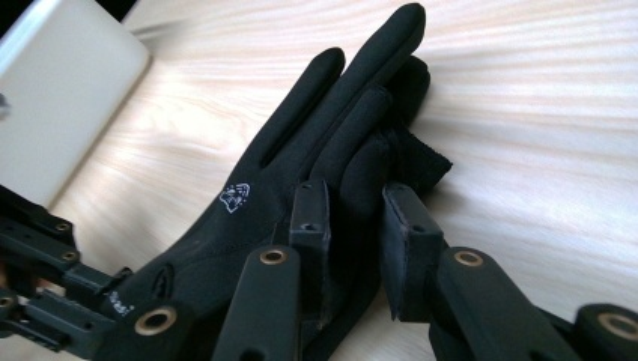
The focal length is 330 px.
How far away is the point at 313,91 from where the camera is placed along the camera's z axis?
11.3 centimetres

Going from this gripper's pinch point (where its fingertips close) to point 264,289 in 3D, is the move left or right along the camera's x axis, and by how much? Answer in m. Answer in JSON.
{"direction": "left", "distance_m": 0.019}

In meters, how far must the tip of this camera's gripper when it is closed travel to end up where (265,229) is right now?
0.029

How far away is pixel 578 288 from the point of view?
0.095 metres

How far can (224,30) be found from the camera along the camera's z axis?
0.317 meters

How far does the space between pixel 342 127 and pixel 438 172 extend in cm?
3.8

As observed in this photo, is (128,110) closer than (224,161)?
No

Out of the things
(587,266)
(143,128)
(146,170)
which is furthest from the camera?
(143,128)

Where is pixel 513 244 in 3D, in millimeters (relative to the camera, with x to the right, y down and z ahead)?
(65, 21, 108)

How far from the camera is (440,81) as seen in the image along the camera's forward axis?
0.507 ft

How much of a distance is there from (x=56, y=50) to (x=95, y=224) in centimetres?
17.2

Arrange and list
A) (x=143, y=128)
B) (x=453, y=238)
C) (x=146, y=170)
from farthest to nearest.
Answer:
(x=143, y=128) > (x=146, y=170) > (x=453, y=238)

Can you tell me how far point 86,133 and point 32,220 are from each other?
196 mm

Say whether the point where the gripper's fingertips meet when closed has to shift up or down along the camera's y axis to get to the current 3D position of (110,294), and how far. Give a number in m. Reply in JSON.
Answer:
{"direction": "down", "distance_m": 0.048}

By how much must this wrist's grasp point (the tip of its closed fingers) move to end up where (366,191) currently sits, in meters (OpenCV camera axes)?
(0.004, -0.003, -0.021)

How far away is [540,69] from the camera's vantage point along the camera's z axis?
0.430ft

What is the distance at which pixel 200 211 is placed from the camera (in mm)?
205

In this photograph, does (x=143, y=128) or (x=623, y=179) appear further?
(x=143, y=128)

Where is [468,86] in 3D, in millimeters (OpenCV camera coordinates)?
(67, -42, 145)

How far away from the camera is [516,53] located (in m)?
0.140

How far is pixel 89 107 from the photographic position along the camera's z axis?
1.108 feet

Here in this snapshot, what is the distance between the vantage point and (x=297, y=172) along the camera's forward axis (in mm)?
109

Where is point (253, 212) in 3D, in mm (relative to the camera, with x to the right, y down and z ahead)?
(-23, 11, 116)

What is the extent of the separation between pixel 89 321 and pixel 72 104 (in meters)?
0.270

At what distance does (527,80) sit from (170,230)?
21.2 centimetres

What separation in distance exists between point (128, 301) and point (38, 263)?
79 millimetres

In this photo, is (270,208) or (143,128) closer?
(270,208)
